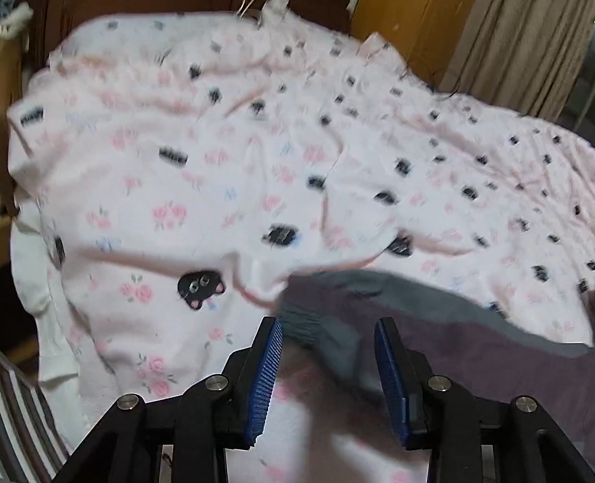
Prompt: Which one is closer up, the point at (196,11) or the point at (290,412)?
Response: the point at (290,412)

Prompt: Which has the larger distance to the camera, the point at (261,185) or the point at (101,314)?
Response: the point at (261,185)

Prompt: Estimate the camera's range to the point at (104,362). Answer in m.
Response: 0.154 metres

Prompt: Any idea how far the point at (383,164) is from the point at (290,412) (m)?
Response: 0.363 metres

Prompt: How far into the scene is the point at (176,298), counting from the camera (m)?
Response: 0.173 metres

